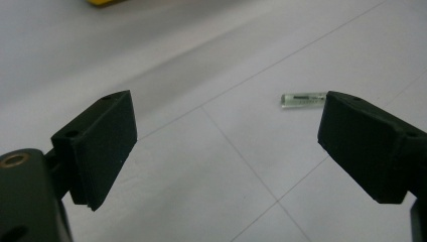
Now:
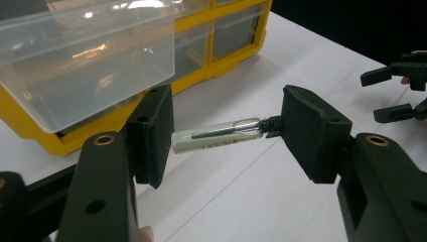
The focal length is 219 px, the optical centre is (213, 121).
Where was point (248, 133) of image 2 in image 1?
moved
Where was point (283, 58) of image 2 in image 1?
out of view
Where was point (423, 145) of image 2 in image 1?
out of view
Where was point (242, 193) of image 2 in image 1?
[305, 65]
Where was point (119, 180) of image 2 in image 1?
on the gripper
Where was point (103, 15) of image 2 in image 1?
out of view
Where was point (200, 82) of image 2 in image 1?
out of view
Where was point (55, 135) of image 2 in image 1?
out of view
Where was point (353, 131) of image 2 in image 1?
out of view
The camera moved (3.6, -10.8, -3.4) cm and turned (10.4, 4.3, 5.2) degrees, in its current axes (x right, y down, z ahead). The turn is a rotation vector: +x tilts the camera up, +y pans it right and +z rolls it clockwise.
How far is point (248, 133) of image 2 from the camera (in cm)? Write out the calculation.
Match in image 1: it moved, so can't triangulate
Depth ≈ 9.2 cm
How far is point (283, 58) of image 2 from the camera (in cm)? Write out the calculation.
Match in image 1: out of view, so can't triangulate
Depth ≈ 45.4 cm
